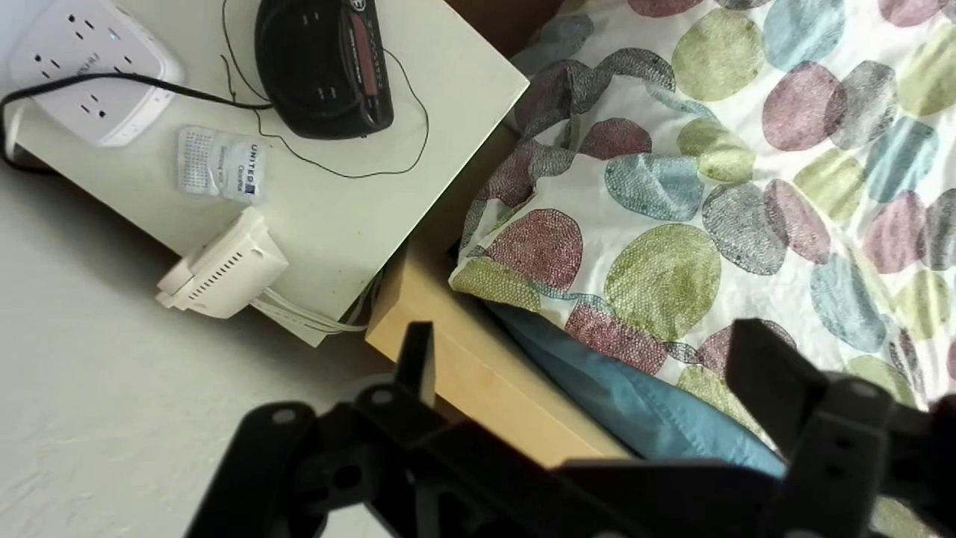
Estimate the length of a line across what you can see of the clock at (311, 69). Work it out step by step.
Actual size: about 11.0 cm
Edges: (258, 69), (386, 69)
Size in pixels = 386 - 258 = 128 px
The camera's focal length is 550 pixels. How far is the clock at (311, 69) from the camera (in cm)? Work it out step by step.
Depth = focal length * actual size / size in pixels = 550 * 11.0 / 128 = 47.3 cm
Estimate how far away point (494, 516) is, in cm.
7.9
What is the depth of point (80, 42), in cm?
45.7
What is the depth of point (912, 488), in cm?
11.4
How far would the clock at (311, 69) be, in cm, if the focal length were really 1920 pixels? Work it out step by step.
Depth = focal length * actual size / size in pixels = 1920 * 11.0 / 128 = 165.0 cm
